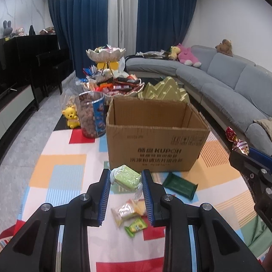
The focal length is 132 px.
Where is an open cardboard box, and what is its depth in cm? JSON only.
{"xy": [157, 152], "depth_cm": 29.3}
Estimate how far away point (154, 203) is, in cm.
7.4
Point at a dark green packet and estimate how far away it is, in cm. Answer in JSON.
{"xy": [179, 185], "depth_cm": 30.7}
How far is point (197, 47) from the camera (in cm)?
190.2
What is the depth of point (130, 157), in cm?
30.7
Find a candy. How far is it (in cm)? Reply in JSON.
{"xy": [237, 141], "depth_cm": 10.9}
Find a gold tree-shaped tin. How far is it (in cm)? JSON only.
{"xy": [164, 90], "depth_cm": 42.3}
